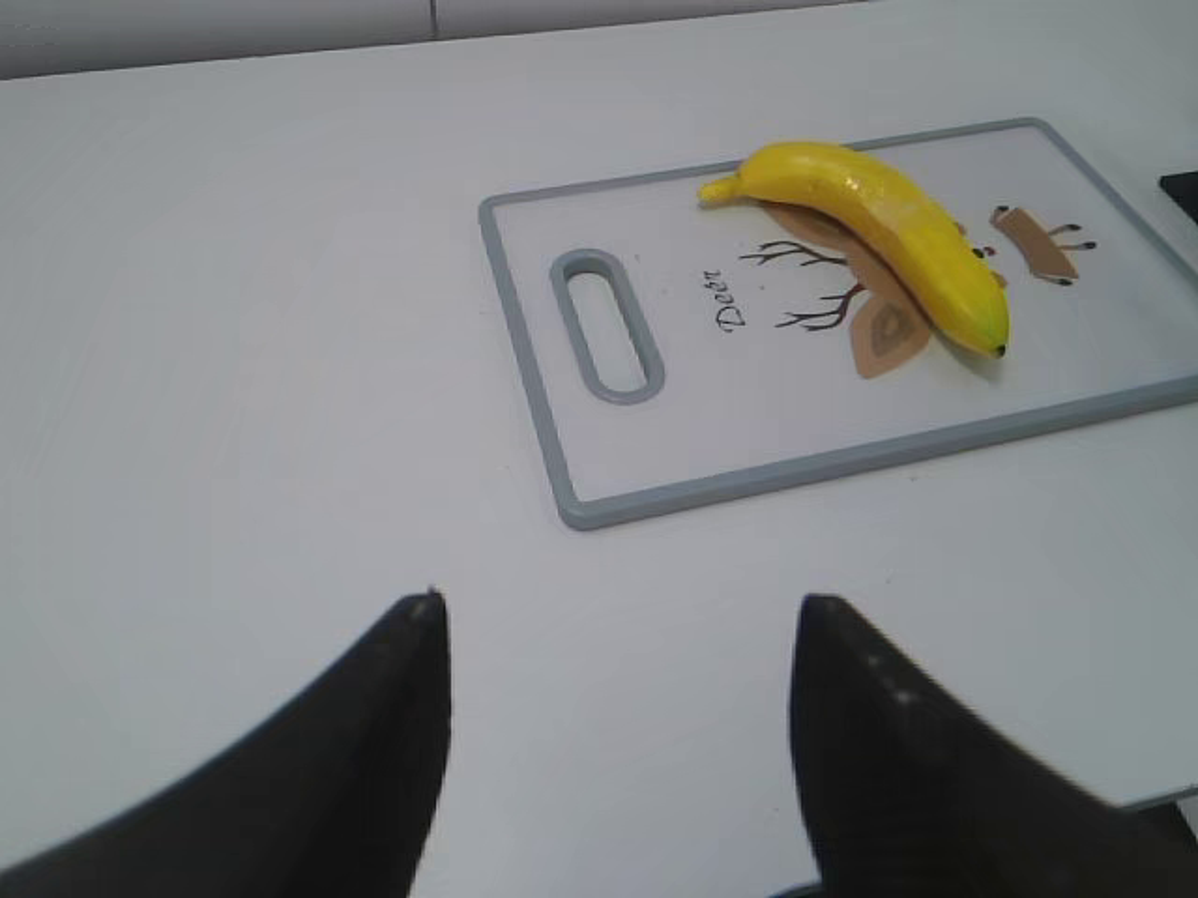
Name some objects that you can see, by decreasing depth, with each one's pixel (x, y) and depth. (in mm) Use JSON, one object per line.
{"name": "yellow banana", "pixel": [916, 238], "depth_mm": 466}
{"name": "white cutting board", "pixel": [744, 403], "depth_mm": 434}

